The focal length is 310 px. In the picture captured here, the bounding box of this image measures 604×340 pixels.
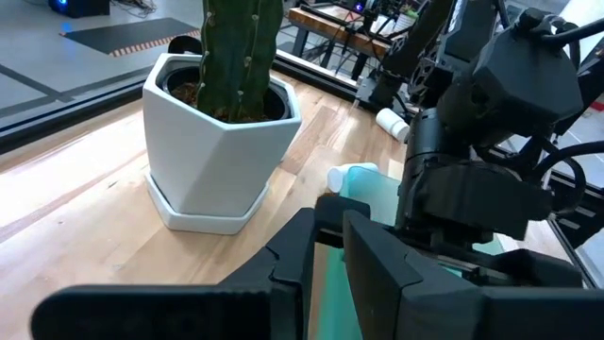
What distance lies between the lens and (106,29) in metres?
2.975

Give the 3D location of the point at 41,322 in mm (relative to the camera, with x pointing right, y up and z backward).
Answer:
(-30, -17, -35)

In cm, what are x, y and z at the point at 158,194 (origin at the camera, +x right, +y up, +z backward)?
(-14.4, -2.1, -30.1)

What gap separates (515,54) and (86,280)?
0.350 m

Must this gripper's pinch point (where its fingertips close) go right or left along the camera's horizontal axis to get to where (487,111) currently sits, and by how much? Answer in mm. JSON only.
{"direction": "right", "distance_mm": 106}

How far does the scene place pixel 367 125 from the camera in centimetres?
67.9

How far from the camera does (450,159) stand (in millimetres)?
234

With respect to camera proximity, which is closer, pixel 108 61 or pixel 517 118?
pixel 517 118

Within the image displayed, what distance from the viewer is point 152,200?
0.323m

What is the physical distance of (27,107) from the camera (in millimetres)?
1781

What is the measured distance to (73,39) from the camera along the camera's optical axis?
8.600 ft

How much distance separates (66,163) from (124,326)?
376mm

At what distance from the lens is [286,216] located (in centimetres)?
36.8

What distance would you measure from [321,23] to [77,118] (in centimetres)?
160.7

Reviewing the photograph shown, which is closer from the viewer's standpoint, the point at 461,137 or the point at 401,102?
the point at 461,137

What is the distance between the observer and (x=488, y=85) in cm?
18.5

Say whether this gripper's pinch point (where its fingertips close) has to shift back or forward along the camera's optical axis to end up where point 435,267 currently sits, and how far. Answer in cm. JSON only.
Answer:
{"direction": "back", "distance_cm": 4.4}

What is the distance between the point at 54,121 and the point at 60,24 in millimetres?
3359

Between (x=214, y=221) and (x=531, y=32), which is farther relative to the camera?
(x=214, y=221)

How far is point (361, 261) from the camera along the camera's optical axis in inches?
3.17

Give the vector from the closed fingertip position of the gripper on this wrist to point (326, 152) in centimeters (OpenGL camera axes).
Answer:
(2.7, 5.3, -41.2)

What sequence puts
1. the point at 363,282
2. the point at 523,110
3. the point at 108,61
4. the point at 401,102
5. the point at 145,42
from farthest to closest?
the point at 145,42 → the point at 108,61 → the point at 401,102 → the point at 523,110 → the point at 363,282

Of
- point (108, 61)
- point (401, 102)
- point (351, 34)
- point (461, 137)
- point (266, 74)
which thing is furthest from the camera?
point (108, 61)

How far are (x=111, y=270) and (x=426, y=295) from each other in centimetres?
27.5

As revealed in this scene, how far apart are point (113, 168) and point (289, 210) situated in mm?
206

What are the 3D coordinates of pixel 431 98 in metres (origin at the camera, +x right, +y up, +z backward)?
(0.117, 0.068, -0.280)

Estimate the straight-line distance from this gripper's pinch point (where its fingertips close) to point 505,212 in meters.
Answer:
0.121
